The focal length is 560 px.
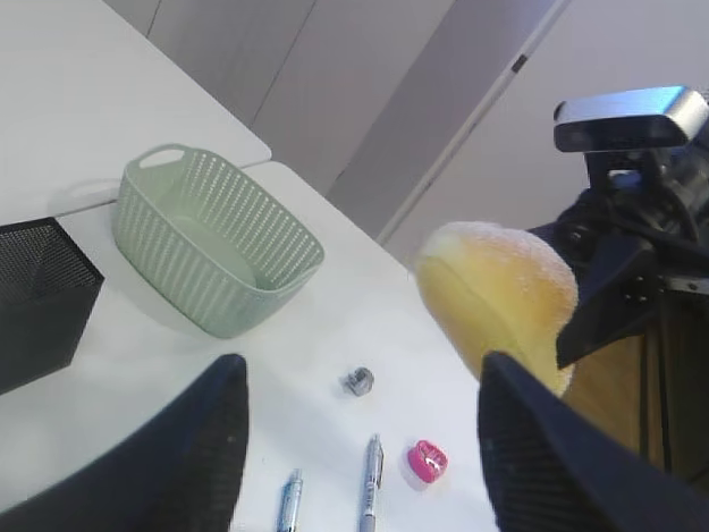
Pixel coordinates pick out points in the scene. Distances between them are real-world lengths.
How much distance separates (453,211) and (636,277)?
4.229ft

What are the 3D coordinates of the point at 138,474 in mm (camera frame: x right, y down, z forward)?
(-29, 28, 76)

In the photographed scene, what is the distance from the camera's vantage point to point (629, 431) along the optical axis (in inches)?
88.87

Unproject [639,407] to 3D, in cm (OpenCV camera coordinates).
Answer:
(122.2, 60.7, 244.0)

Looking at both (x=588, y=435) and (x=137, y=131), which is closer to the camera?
(x=588, y=435)

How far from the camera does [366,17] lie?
1694 mm

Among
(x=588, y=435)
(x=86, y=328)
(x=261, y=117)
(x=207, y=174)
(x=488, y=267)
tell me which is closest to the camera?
(x=588, y=435)

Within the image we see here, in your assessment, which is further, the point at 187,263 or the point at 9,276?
the point at 187,263

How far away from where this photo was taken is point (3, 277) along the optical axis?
433 mm

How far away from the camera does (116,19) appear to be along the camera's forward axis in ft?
3.162

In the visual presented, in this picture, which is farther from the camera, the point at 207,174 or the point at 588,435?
the point at 207,174

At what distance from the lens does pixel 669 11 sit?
1202 millimetres

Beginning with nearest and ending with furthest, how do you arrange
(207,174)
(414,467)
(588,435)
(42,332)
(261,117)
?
1. (588,435)
2. (42,332)
3. (414,467)
4. (207,174)
5. (261,117)

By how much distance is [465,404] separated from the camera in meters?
0.718

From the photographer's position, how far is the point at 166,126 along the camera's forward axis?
2.653ft

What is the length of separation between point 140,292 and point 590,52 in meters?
1.171

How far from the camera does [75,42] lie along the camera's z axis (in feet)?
2.746

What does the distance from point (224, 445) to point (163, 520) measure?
28 millimetres

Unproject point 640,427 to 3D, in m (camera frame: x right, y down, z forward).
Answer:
(1.168, 0.657, 2.325)

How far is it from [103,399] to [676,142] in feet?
1.477

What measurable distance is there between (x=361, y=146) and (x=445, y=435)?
1.331 metres

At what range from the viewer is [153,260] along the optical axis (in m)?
0.560

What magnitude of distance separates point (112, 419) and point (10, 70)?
1.657 feet
